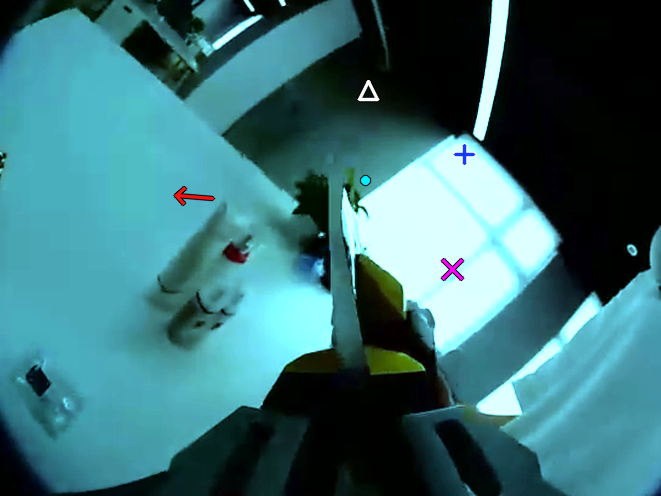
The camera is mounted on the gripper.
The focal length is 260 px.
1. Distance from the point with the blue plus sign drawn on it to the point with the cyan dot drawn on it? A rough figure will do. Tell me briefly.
Somewhere around 45 inches.
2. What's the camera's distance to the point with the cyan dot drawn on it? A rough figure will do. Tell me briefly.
Close to 102 inches.
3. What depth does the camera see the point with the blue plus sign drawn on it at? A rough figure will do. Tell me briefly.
Somewhere near 93 inches.
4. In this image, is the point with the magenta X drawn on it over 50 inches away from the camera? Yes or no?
Yes.
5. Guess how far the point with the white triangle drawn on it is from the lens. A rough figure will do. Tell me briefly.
110 inches or so.
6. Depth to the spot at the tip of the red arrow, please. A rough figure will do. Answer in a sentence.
I'd say 19 inches.
